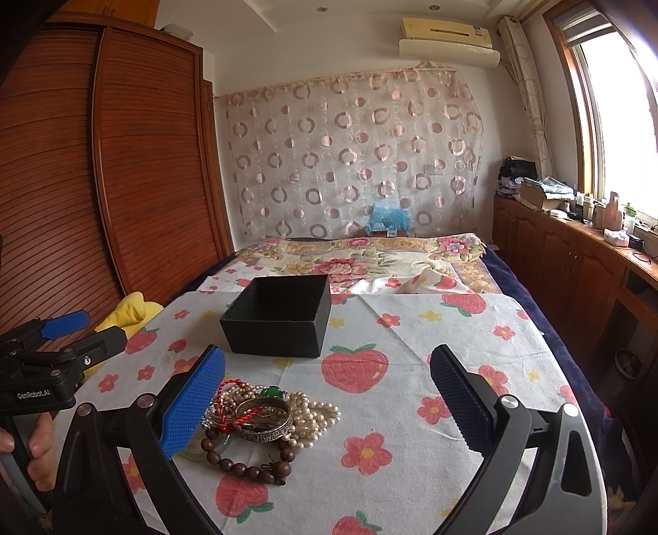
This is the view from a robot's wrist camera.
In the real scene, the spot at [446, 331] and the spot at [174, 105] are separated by 1.439 metres, point to point.
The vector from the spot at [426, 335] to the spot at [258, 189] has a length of 2.202 metres.
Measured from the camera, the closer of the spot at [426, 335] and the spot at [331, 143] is the spot at [426, 335].
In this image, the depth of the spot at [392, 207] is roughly 2.067 metres.
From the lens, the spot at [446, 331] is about 0.319 metres away.
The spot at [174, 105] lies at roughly 0.880 metres from the camera.
